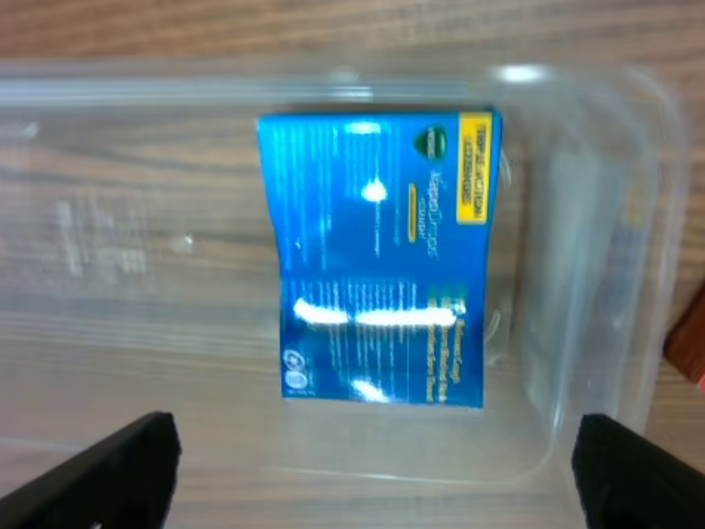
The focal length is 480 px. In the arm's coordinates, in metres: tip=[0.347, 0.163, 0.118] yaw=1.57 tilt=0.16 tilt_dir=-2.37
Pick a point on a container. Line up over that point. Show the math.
Container: pixel (88, 260)
Going straight down, the gripper lands at: (400, 260)
Error right in the picture ≈ -0.149 m
Error up in the picture ≈ -0.006 m
Picture right, in the arm's axes = (cos(yaw), sin(yaw)) = (cos(1.57), sin(1.57)) = (0.001, 1.000)
Picture up, in the arm's axes = (-sin(yaw), cos(yaw)) = (-1.000, 0.001)
Move = error right · picture right + error up · picture up = -0.149 · (0.001, 1.000) + (-0.006) · (-1.000, 0.001) = (0.006, -0.149) m
Target = tip + move = (0.347, 0.163) + (0.006, -0.149) = (0.353, 0.014) m
Length of the move = √(0.006² + (-0.149)²) = 0.149 m
Lined up to begin with (within 0.02 m)? 0.149 ≥ 0.02, so no
